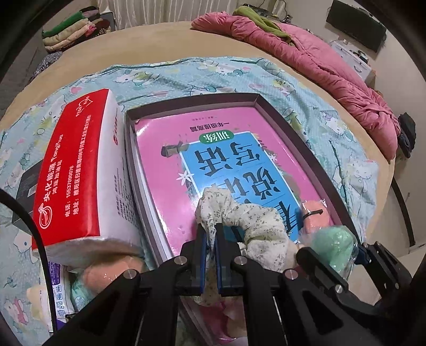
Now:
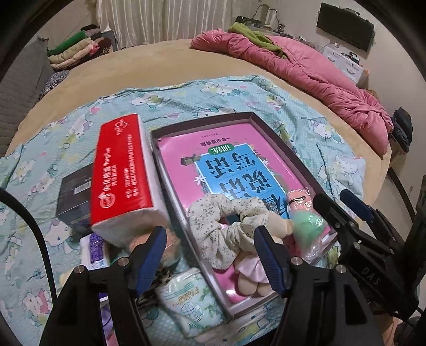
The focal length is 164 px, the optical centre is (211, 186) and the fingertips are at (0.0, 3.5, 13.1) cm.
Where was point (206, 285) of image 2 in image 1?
[185, 329]
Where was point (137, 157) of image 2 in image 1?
[89, 149]
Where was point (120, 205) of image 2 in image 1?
[57, 228]
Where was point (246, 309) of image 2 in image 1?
out of view
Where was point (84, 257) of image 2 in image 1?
[42, 277]
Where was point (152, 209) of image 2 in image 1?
[98, 238]
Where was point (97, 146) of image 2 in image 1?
[53, 133]
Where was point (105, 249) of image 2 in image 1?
[64, 270]
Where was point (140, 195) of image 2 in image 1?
[82, 214]
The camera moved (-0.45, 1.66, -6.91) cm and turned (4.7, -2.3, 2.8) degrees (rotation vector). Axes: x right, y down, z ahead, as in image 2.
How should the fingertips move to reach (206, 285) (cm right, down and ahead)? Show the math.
Same point in image 1: (185, 329)
Lens distortion: too large to triangulate
Estimated depth ≈ 15.3 cm
Right of the camera ≈ -0.5 cm
Down from the camera ≈ 10.7 cm
Offset = (right, down, depth) - fingertips = (-0.5, 10.7, 15.3) - (0.0, 3.5, 13.1) = (-0.5, 7.2, 2.2) cm
Is that point where the fingertips would close? no
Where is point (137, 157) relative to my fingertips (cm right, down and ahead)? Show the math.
Same point in image 1: (89, 149)
Lens distortion: too large to triangulate
Estimated depth ≈ 16.8 cm
Right of the camera ≈ -8.3 cm
Down from the camera ≈ -3.2 cm
Offset = (right, down, depth) - fingertips = (-8.3, -3.2, 16.8) - (0.0, 3.5, 13.1) = (-8.3, -6.7, 3.7) cm
Is that point where the fingertips would close? no
